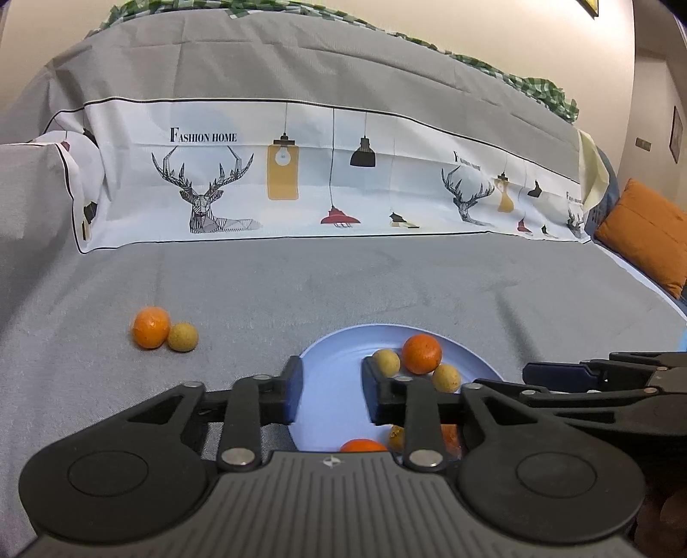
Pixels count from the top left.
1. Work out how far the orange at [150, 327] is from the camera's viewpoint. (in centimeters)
25.1 cm
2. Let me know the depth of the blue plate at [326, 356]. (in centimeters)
27.6 cm
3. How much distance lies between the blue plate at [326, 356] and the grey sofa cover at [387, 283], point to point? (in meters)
0.188 m
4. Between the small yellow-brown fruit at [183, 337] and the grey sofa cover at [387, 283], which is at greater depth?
The grey sofa cover
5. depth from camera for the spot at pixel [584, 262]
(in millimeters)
720 mm
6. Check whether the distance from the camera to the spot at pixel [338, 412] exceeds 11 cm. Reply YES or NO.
YES
